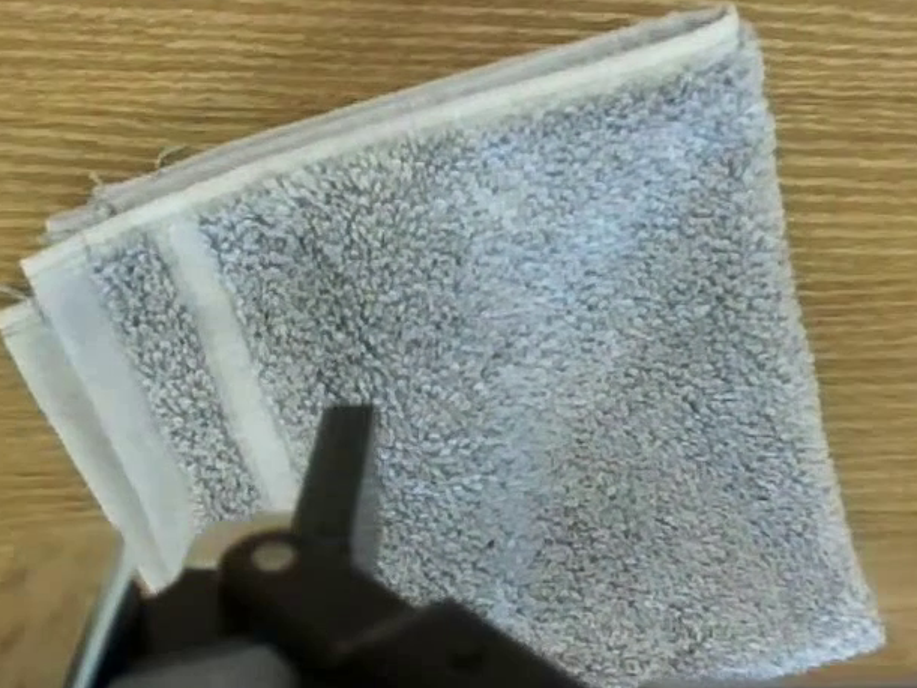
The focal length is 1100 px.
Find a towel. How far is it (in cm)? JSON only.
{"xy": [476, 254], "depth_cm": 24.4}
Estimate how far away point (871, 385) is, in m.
0.293
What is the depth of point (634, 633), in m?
0.291
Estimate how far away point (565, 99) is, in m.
0.233
